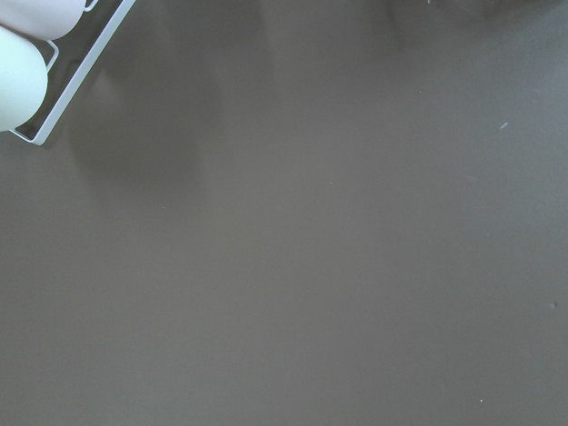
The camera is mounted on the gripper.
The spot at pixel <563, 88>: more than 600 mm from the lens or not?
no
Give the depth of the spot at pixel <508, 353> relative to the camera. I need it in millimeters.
378 mm
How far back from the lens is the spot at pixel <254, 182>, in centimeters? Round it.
39 cm
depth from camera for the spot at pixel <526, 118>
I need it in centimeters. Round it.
39 cm
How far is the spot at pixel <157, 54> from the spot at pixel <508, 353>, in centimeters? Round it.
42 cm
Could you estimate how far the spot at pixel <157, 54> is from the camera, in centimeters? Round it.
39 cm
